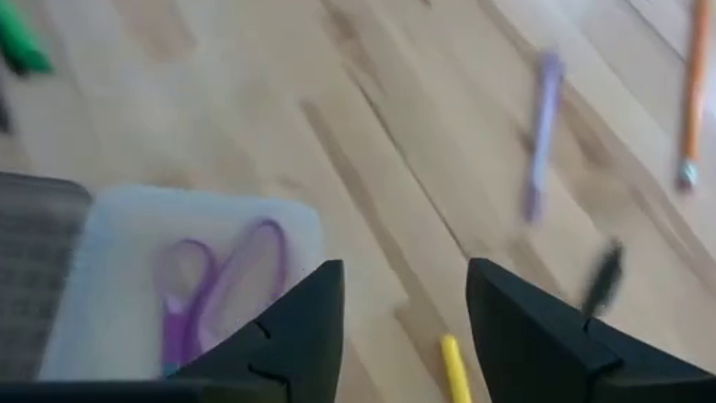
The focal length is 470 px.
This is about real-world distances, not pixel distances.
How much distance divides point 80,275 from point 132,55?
0.540ft

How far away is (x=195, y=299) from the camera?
11.69 inches

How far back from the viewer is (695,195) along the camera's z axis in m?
0.316

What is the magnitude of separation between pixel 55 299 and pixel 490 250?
276 mm

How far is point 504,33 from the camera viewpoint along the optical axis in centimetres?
36.2

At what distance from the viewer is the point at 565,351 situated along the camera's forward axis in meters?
0.065

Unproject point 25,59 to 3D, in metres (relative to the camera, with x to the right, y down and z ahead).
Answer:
(-0.243, -0.103, 0.348)

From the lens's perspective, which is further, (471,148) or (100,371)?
(471,148)

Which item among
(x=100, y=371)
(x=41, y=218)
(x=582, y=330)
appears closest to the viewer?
(x=582, y=330)

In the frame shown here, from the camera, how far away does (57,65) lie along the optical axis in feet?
1.153

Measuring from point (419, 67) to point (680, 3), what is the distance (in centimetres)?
22.5

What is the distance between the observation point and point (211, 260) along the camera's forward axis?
305 mm

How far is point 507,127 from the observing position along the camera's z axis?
33.4 centimetres

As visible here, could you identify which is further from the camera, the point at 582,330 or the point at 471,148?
the point at 471,148

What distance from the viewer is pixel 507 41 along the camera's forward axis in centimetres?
36.0

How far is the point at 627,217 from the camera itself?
31.1 cm

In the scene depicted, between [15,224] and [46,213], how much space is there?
2.0 centimetres

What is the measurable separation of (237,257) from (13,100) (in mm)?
204

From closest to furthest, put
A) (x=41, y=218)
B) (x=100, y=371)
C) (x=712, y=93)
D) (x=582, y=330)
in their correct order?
(x=582, y=330) < (x=100, y=371) < (x=41, y=218) < (x=712, y=93)

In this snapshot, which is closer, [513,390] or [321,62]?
[513,390]

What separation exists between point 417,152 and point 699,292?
0.205 metres

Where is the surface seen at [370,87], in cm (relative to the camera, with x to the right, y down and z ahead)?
(0.9, -8.4, 34.7)

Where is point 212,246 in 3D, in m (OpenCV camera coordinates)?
(-0.094, 0.029, 0.308)
